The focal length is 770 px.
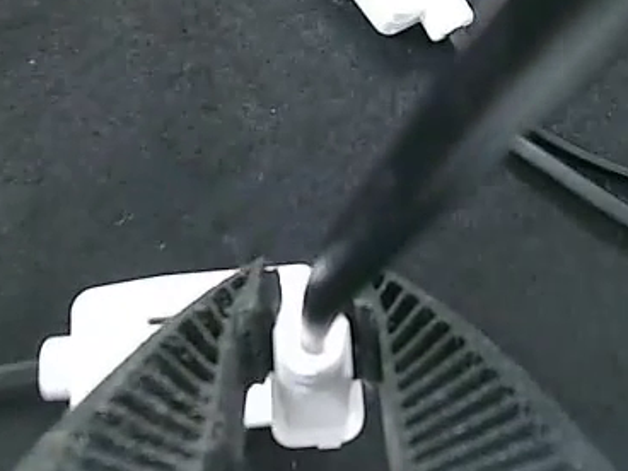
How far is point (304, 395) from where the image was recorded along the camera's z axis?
0.118 metres

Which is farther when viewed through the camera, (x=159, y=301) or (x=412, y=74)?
(x=412, y=74)

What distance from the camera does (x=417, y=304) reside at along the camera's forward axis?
0.387 feet

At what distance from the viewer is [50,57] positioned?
0.188 metres

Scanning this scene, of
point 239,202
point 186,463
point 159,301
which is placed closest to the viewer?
point 186,463

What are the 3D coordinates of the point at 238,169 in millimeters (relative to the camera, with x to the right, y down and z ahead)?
(-18, -15, 182)

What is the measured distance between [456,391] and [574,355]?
0.086m

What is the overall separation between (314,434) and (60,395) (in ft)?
0.211

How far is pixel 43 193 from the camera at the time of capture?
0.180m

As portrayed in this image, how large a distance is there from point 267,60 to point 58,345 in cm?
8.0

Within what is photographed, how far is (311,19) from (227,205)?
52 mm

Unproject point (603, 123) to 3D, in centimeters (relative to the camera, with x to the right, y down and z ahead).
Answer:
(7.1, -2.8, 18.7)

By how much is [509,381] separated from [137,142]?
4.53 inches

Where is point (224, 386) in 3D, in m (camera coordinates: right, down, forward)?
(-0.011, 0.019, 0.102)

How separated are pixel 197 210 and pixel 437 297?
59mm

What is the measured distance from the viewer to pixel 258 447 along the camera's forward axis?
168 mm

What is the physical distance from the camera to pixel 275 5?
0.629ft

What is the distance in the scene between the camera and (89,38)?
0.620ft

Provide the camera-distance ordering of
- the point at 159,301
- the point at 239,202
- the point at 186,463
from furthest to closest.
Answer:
1. the point at 239,202
2. the point at 159,301
3. the point at 186,463

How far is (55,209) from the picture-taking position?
0.179 meters

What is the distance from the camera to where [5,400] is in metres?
0.170

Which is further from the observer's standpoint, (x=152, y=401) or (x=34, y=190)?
(x=34, y=190)
